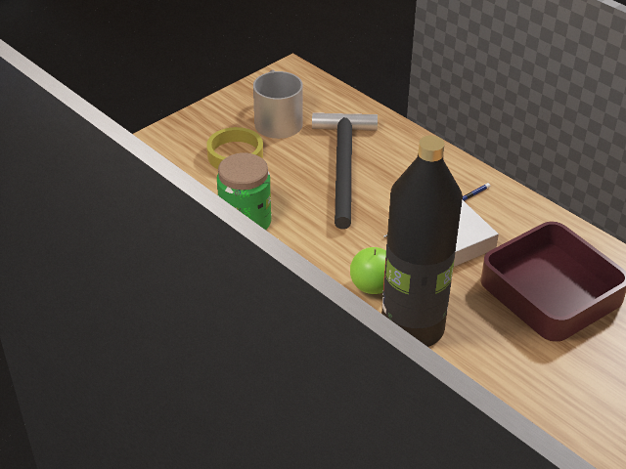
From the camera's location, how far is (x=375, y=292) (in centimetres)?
144.9

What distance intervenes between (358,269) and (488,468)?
0.607 metres

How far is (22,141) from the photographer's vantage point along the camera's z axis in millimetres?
1280

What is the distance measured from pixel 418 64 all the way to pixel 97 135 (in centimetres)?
125.3

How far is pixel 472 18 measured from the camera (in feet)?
6.779

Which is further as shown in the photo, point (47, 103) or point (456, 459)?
point (47, 103)

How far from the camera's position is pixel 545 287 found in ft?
4.856

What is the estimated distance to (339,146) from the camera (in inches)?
66.60

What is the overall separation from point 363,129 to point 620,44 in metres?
0.491

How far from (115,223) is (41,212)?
0.677 ft

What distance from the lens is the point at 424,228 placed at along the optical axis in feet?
4.107

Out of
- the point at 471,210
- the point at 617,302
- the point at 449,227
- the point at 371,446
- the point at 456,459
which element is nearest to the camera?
the point at 456,459

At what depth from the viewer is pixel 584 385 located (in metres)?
1.351

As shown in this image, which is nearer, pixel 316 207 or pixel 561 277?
pixel 561 277

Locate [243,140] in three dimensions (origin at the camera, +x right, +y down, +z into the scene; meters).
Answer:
(-0.116, -0.157, 1.733)

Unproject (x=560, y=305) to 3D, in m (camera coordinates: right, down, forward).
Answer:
(0.346, 0.099, 1.454)

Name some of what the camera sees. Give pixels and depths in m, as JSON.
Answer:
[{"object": "hammer", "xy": [343, 155], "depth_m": 1.669}]

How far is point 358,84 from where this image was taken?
3.350 metres
